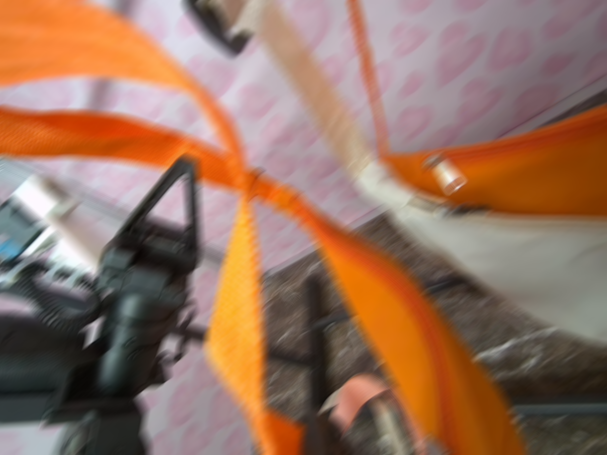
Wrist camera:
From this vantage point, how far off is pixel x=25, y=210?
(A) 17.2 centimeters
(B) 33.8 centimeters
(A) 17.2 centimeters
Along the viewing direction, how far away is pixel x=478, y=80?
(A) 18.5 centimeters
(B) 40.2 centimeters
(B) 40.2 centimeters
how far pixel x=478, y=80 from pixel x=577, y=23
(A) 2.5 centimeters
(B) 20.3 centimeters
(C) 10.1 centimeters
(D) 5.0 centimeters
(C) 10.1 centimeters
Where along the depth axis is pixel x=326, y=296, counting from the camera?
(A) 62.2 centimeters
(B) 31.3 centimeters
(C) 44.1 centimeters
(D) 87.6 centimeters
(A) 62.2 centimeters
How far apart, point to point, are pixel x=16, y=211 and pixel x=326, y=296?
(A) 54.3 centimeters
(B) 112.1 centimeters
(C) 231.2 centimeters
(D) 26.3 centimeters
(A) 54.3 centimeters
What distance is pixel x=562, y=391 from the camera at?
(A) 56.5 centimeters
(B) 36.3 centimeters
(B) 36.3 centimeters
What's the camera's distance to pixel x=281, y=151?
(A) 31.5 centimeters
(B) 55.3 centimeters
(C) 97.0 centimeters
(B) 55.3 centimeters
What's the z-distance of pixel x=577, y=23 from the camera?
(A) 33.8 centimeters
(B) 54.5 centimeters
(A) 33.8 centimeters
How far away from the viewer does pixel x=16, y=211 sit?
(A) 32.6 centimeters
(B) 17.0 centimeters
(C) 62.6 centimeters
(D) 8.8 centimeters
(B) 17.0 centimeters
